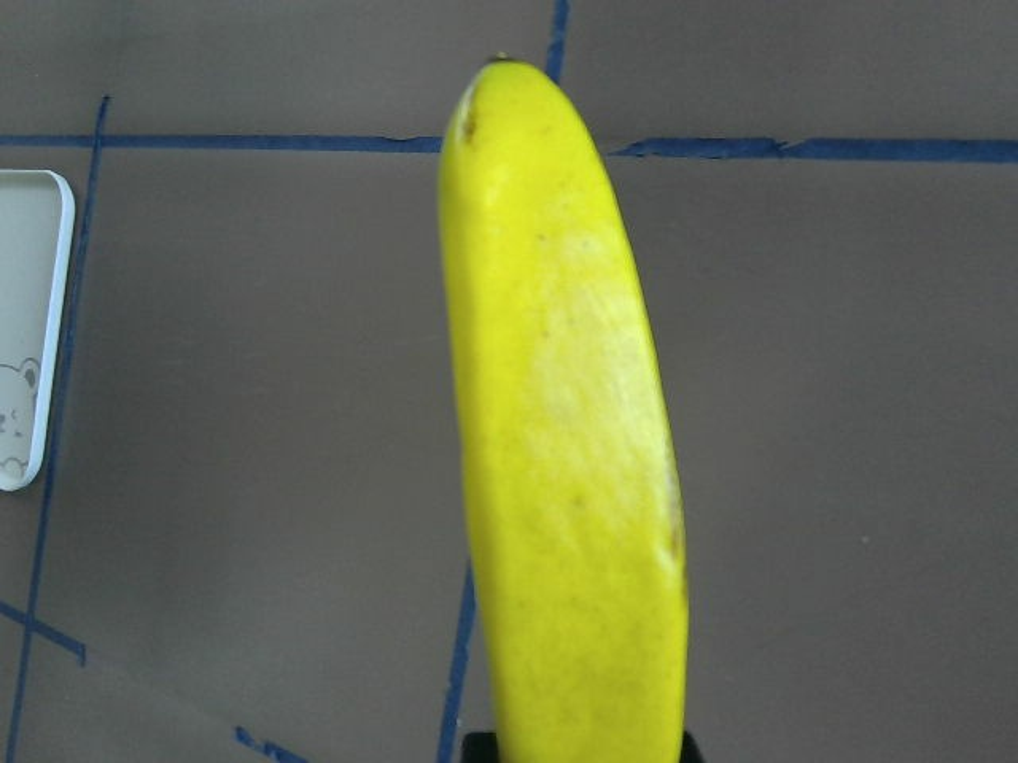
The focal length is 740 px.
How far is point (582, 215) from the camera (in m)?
0.121
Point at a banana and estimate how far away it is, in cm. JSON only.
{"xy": [570, 477], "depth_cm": 11.2}
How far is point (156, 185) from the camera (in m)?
0.559
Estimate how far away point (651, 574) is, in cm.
11.2
